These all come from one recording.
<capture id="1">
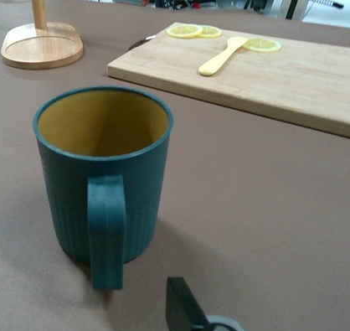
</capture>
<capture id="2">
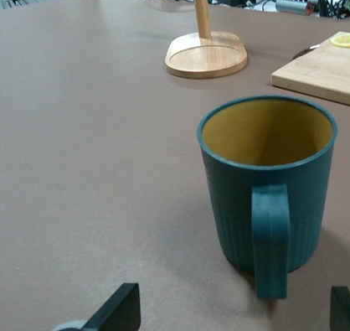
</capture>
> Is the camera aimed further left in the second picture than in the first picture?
yes
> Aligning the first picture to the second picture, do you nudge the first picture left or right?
right
